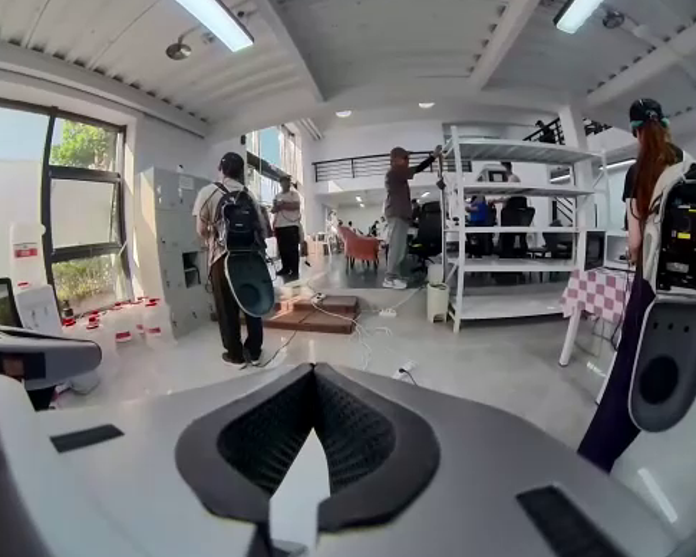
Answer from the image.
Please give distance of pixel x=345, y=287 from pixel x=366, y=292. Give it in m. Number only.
0.32

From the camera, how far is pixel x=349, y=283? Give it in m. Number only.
3.18

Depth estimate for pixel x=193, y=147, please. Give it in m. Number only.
2.39

